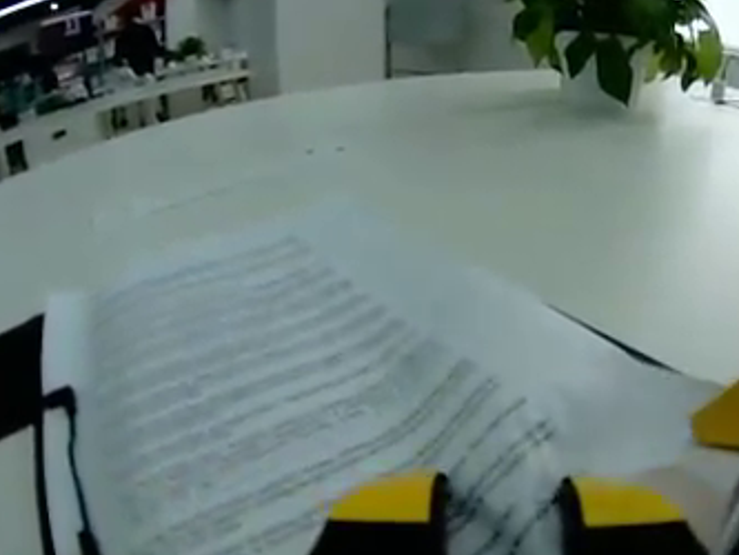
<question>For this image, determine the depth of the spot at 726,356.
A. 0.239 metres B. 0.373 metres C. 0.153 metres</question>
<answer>C. 0.153 metres</answer>
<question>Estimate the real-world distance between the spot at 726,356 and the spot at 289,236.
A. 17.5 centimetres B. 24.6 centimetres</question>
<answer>B. 24.6 centimetres</answer>
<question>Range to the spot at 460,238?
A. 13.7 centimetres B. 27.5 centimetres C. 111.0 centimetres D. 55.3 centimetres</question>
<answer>B. 27.5 centimetres</answer>
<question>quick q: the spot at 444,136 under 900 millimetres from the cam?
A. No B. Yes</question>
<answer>B. Yes</answer>
